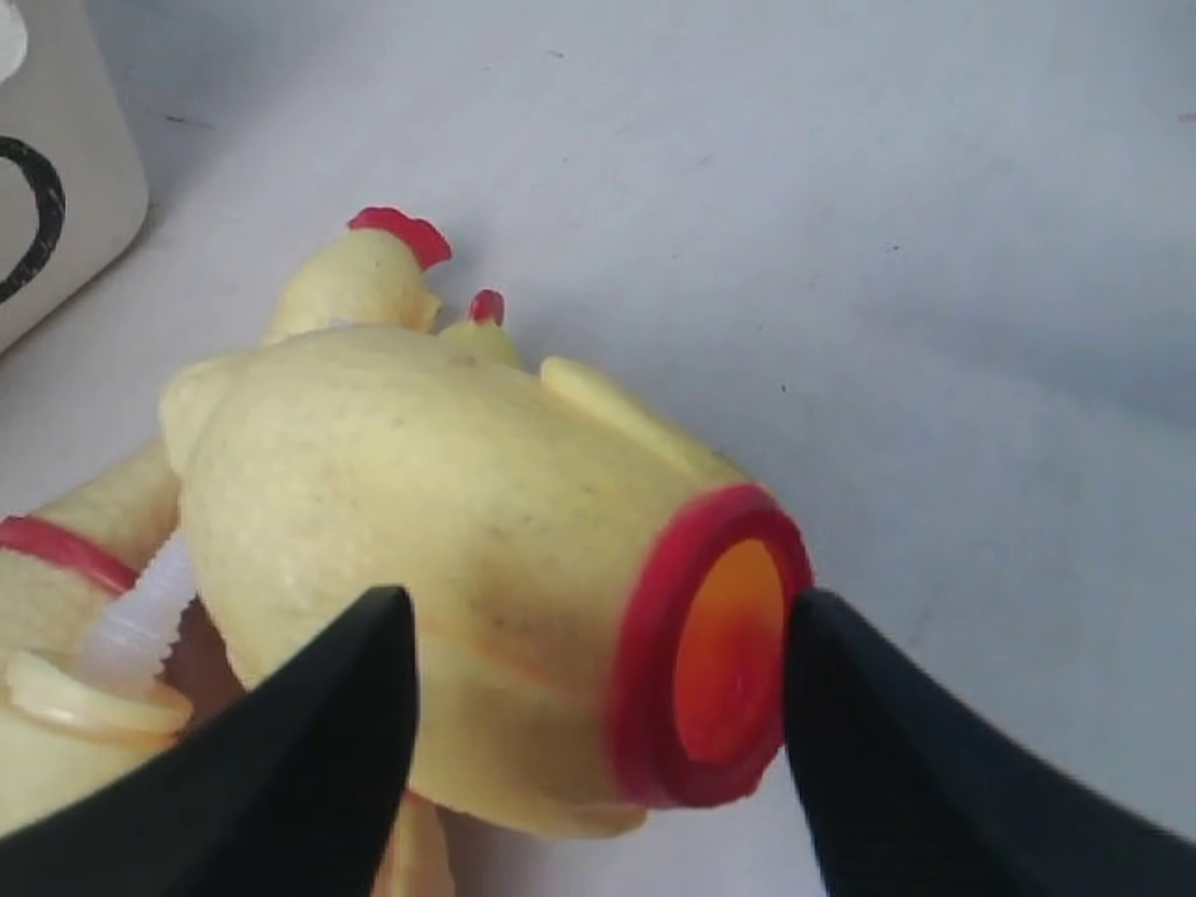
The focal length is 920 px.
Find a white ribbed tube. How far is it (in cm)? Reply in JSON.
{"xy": [131, 640], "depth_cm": 20.4}
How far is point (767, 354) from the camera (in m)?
0.358
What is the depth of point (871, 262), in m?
0.392
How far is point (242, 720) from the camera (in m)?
0.083
